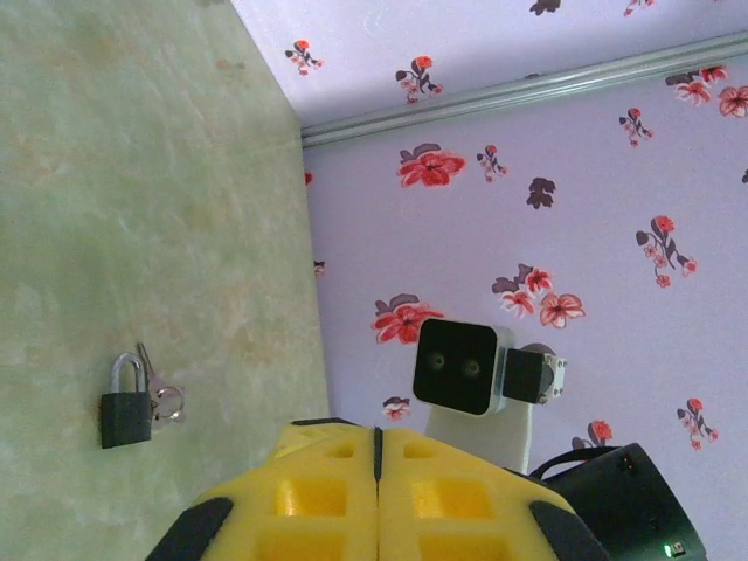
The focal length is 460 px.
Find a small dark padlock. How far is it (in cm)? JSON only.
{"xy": [125, 409], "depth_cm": 24.8}
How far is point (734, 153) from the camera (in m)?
0.735
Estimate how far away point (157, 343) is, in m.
0.304
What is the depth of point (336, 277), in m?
0.793
